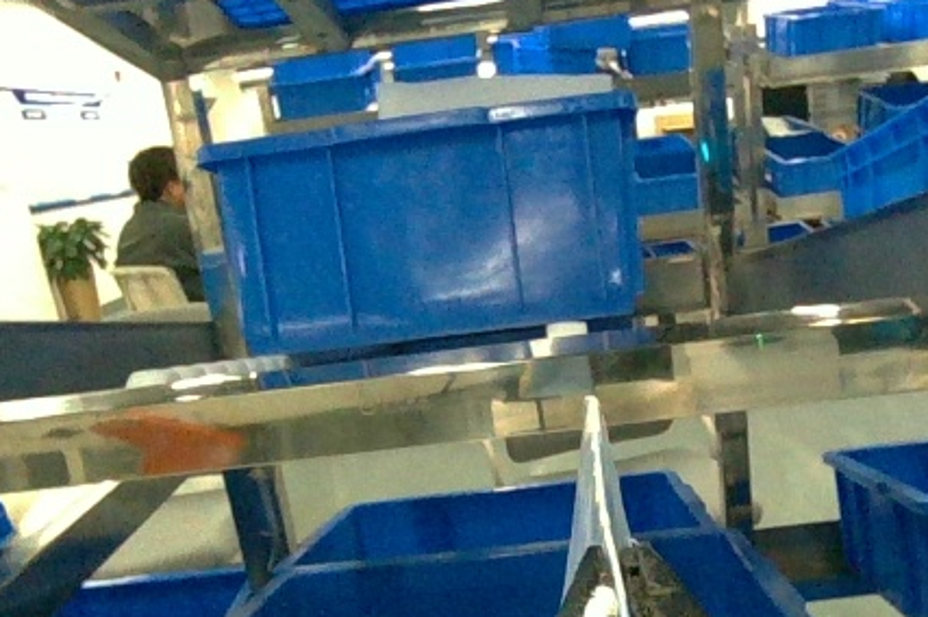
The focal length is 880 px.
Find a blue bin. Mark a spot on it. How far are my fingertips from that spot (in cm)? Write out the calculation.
Where the fingertips would meet: at (616, 581), depth ≈ 10.0 cm
Blue bin: at (453, 222), depth ≈ 68.7 cm
Forward = object depth - fingertip depth = 68.7 - 10.0 = 58.7 cm
Right of the fingertips ≈ -7.7 cm
Down from the fingertips ≈ -14.9 cm
Total distance = sqrt(forward^2 + right^2 + down^2) = sqrt(58.7^2 + (-7.7)^2 + (-14.9)^2) = 61.0 cm
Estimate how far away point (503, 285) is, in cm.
69.3
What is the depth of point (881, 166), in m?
0.905
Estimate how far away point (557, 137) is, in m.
0.675
